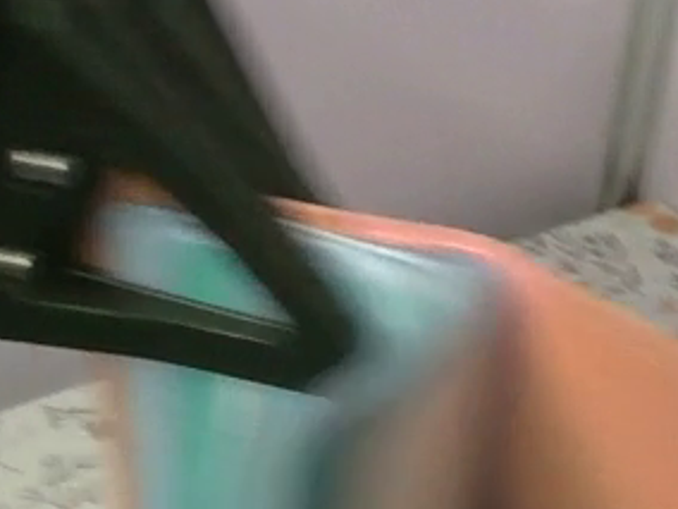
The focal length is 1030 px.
[request] At what distance from the camera does the point at column 526, row 137 appear?
A: 0.801 m B: 1.523 m
[reply] A
[request] At what distance from the camera does the point at column 218, row 280 appear?
A: 0.306 m B: 0.076 m C: 0.192 m D: 0.121 m
[reply] C
[request] At what distance from the camera does the point at column 225, row 216 appear?
A: 0.174 m B: 0.103 m
[reply] A
[request] At what distance from the camera does the point at column 380, row 120 appear?
A: 0.730 m B: 0.208 m C: 0.389 m D: 1.368 m
[reply] A
[request] At what distance from the camera does the point at column 235, row 13 appear?
A: 0.634 m B: 1.757 m C: 0.380 m D: 1.055 m
[reply] A
[request] At what distance from the camera does the point at column 535, row 89 appear?
A: 6.527 m B: 1.581 m C: 3.212 m D: 0.778 m
[reply] D
[request] Length of the straight line joining the point at column 535, row 89 and the point at column 235, row 13?
A: 0.257 m B: 0.128 m
[reply] A
[request] Distance from the point at column 526, row 137 to the point at column 218, row 280?
A: 0.381 m B: 0.136 m C: 0.639 m D: 0.228 m
[reply] C
